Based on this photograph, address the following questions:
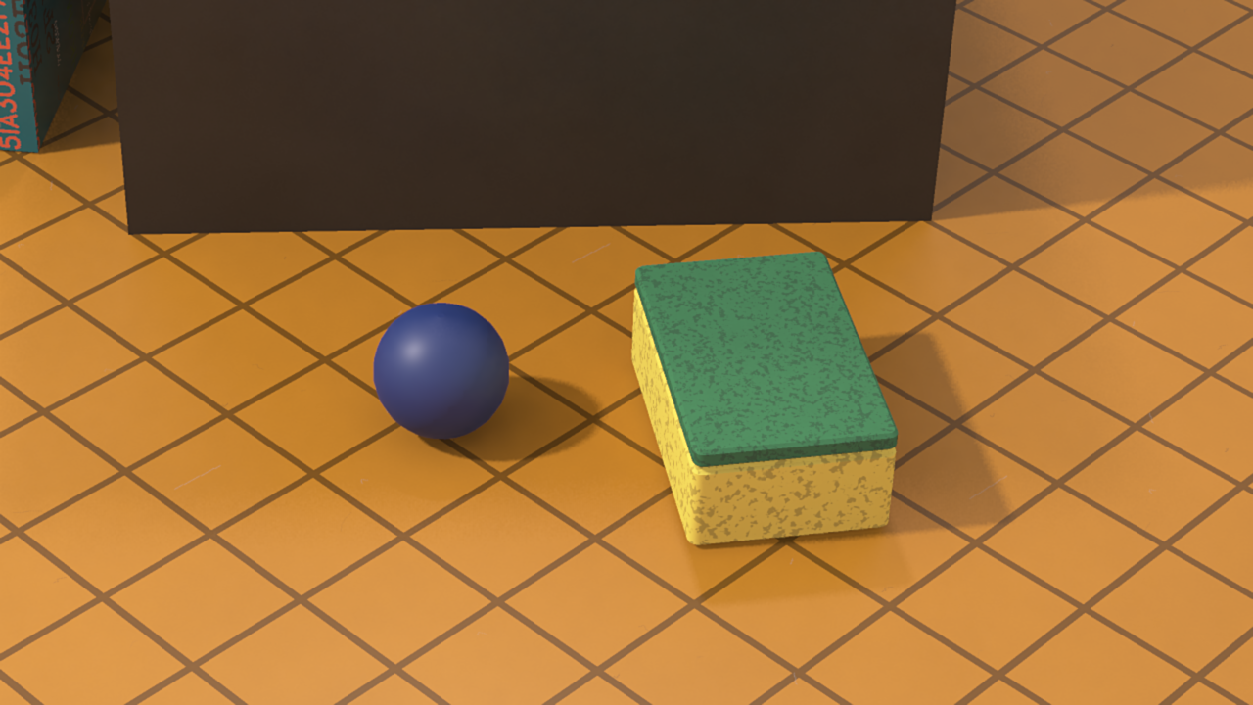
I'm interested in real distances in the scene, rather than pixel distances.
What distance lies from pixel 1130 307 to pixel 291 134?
0.27 meters

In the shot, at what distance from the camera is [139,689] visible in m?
0.79

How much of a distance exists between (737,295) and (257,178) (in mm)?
168

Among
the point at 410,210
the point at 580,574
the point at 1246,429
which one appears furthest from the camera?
the point at 410,210

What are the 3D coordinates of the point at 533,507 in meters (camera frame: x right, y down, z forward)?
(-0.027, 0.044, 0.856)

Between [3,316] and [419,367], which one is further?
[3,316]

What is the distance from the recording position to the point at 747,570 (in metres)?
0.84

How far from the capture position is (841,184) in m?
0.97

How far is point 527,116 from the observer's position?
941 mm

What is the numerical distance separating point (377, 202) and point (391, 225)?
1.0cm

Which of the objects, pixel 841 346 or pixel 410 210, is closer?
pixel 841 346

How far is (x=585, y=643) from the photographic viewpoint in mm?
812

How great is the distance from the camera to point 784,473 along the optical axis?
83.2cm

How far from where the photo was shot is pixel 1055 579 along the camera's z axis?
839mm

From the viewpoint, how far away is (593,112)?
942 millimetres

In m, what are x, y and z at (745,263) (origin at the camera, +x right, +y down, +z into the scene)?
(0.036, -0.026, 0.894)

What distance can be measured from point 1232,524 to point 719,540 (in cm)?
14.9
